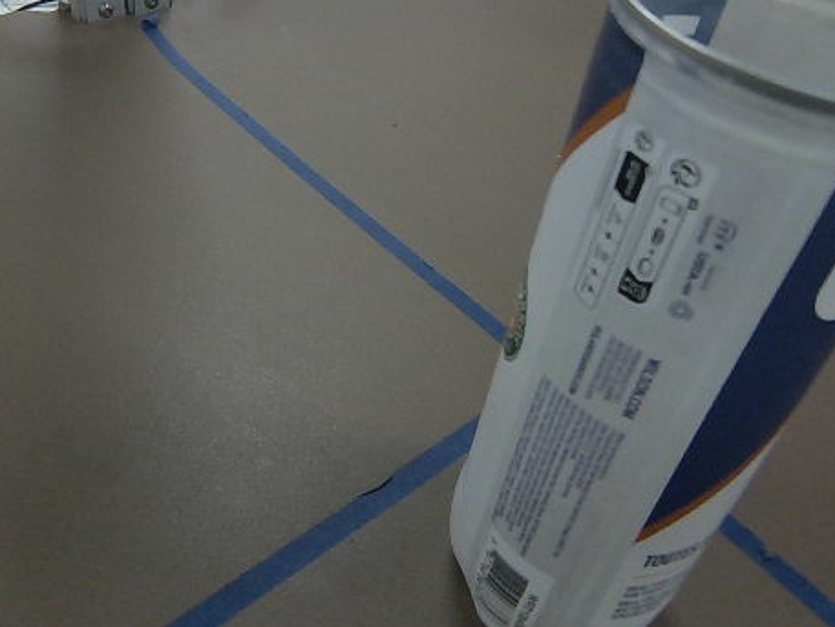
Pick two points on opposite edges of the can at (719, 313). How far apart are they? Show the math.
True span ≈ 6.7 cm
Edges: (530, 256), (832, 348)
Span in pixels = √((832 − 530)² + (348 − 256)²) = 316 px
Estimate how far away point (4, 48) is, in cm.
51.2
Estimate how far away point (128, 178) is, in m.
0.436
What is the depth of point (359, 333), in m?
0.373
